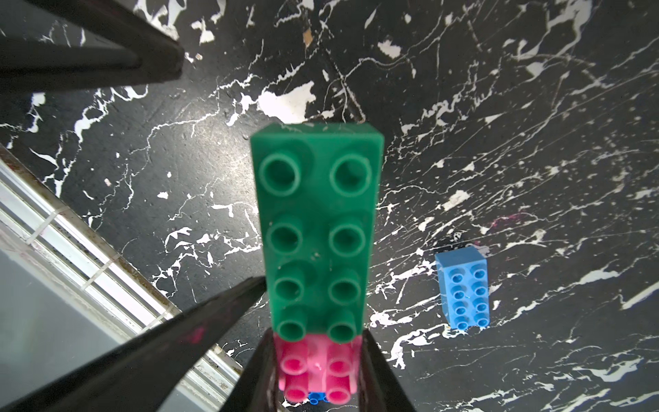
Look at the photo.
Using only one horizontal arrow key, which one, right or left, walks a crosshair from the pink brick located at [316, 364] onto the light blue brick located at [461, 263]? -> right
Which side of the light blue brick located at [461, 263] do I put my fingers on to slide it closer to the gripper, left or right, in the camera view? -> right
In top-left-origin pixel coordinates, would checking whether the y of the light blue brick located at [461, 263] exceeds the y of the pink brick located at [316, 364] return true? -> no
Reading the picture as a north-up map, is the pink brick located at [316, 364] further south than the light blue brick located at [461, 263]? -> yes
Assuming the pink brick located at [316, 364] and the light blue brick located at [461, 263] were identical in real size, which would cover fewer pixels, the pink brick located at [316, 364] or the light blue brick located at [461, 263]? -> the light blue brick
